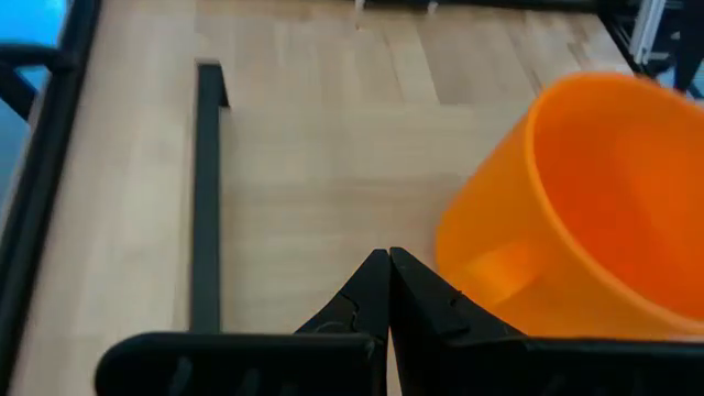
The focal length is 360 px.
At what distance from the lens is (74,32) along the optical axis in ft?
1.226

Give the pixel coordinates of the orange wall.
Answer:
[572, 209]

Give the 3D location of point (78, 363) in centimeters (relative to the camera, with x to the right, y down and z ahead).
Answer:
(-20.4, 11.9, 26.0)

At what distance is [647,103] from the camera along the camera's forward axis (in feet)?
0.455

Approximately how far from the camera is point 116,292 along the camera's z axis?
287 millimetres

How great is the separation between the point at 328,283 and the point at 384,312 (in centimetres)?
10.7

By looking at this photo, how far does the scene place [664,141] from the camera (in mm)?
141

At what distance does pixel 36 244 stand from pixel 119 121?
138 millimetres

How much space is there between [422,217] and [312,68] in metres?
0.303

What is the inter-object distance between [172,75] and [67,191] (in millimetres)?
162

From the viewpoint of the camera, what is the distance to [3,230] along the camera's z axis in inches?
11.08

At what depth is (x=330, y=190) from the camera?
19.4 centimetres

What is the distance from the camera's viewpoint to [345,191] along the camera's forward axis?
0.196m

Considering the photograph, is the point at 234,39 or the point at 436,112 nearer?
the point at 436,112

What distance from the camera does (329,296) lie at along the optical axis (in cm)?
16.8

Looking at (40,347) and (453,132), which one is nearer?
(453,132)

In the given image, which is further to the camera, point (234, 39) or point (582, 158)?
point (234, 39)

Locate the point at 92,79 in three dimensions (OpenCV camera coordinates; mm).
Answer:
(-279, -130, 374)
